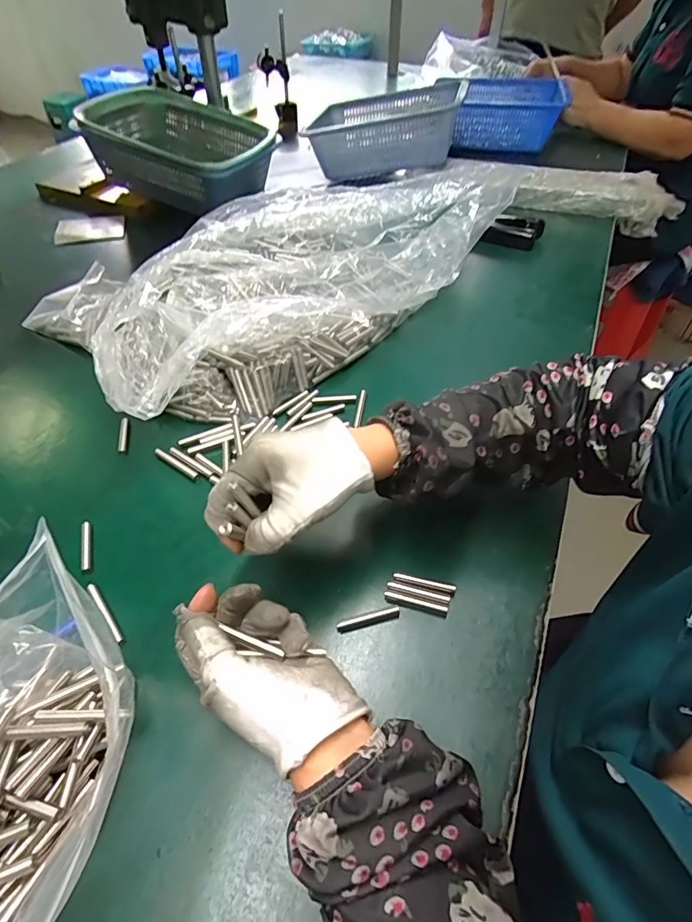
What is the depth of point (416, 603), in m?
0.34
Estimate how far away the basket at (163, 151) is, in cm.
80.7
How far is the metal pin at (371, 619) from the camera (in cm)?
33.7
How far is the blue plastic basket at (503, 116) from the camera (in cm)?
104.3
